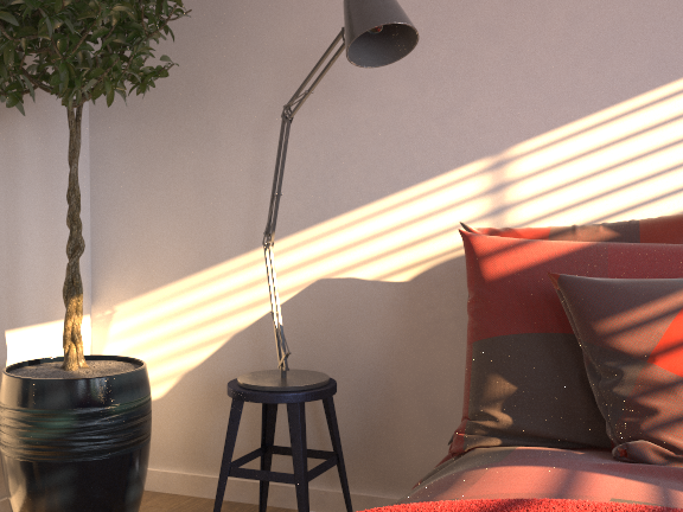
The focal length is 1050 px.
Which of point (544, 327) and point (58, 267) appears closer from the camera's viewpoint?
point (544, 327)

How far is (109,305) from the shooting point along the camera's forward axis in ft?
12.5

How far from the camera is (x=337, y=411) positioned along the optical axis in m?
3.47

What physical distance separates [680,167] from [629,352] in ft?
3.07

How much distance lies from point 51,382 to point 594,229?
157 cm

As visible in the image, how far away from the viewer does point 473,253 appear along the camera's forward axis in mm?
2674

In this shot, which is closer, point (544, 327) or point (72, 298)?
point (544, 327)

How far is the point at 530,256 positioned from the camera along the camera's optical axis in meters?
2.60

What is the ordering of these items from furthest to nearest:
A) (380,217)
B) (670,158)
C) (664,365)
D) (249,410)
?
(249,410), (380,217), (670,158), (664,365)

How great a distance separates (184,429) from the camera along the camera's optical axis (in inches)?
146

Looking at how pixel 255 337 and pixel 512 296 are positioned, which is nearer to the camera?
pixel 512 296

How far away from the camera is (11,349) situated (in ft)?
11.3

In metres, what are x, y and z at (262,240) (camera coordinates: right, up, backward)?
(-0.26, 0.05, -3.53)

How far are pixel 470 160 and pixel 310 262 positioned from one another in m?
0.64

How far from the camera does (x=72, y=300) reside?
3144 mm

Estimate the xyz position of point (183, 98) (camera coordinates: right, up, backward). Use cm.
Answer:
(-54, 54, -362)

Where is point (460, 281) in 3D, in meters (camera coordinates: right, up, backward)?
(0.37, -0.08, -3.26)

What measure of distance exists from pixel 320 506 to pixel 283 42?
154 centimetres

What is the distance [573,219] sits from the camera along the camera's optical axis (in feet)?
10.2

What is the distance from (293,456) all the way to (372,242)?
74cm

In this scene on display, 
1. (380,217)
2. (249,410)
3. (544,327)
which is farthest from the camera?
(249,410)

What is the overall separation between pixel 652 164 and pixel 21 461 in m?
1.99

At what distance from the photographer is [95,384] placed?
300 centimetres
